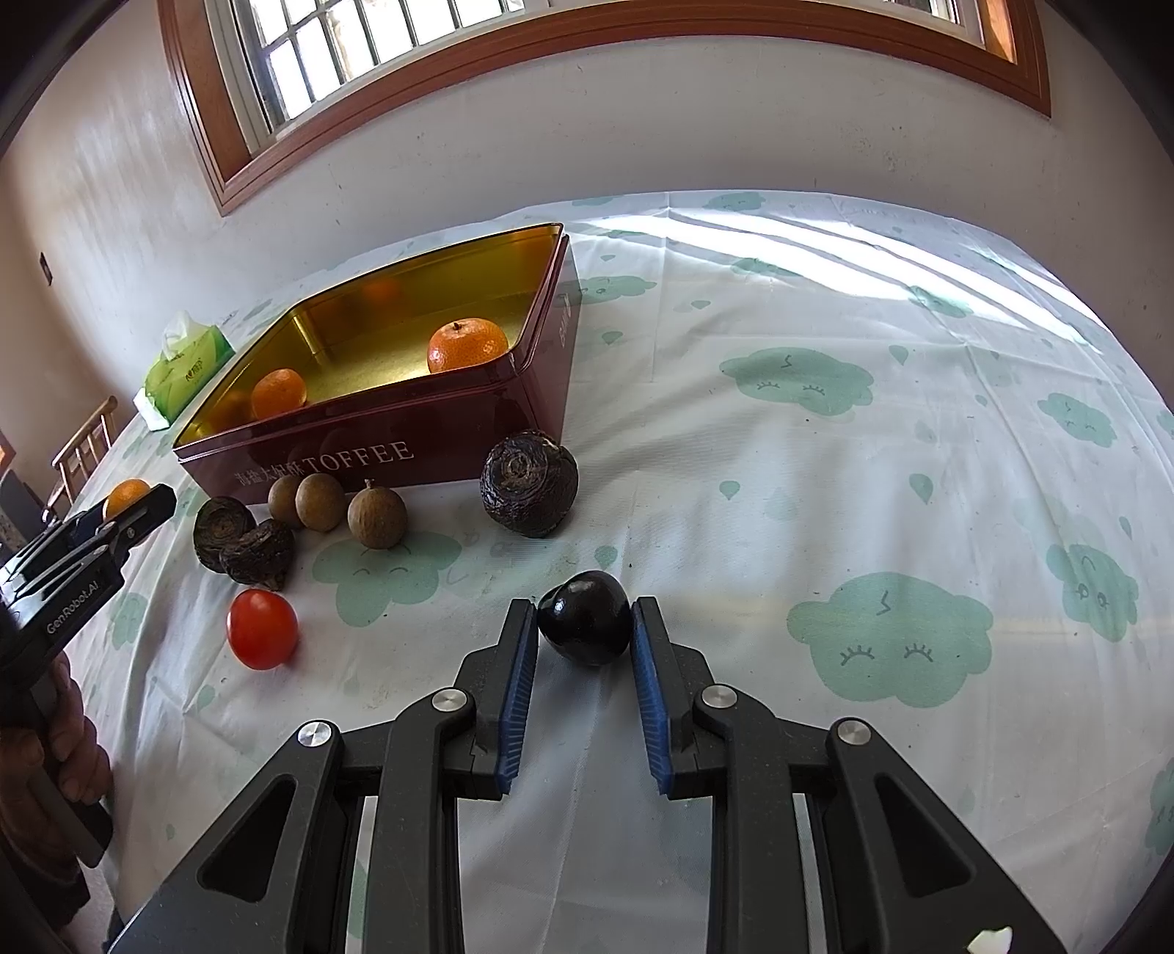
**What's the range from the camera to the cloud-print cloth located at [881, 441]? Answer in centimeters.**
15.2 cm.

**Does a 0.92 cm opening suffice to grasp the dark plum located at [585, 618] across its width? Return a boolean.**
False

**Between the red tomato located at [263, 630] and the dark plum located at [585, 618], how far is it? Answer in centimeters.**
11.9 cm.

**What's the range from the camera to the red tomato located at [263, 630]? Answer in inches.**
5.0 in.

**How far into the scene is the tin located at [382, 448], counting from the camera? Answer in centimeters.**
17.2 cm.

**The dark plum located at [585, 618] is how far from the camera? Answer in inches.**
4.3 in.

